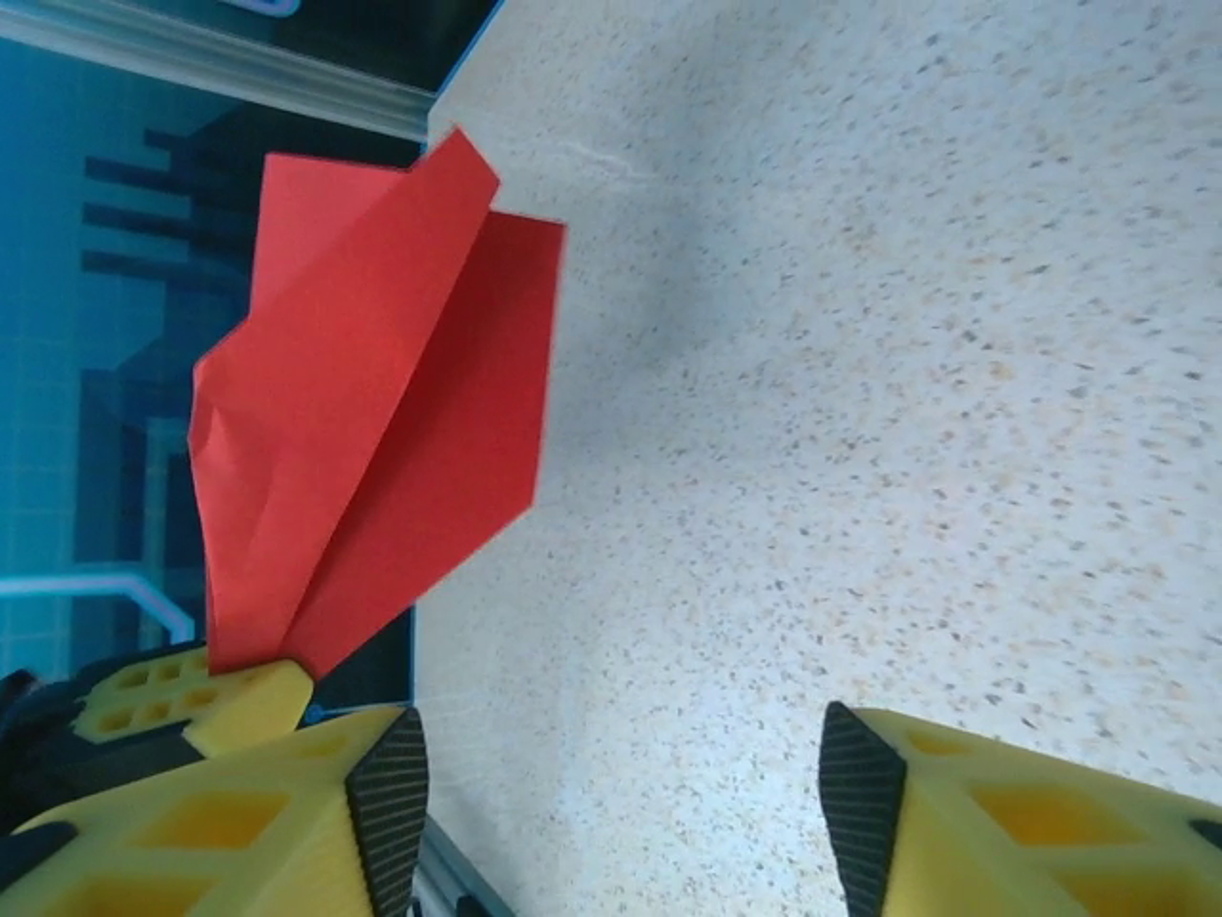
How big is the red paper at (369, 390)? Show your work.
Actual size ≈ 15.6 cm
Edge pixels: (340, 660), (394, 170)
Size in pixels = √((394 - 340)² + (660 - 170)²) = 493 px
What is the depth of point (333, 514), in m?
0.223
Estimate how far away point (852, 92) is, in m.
0.285
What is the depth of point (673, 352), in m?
0.383
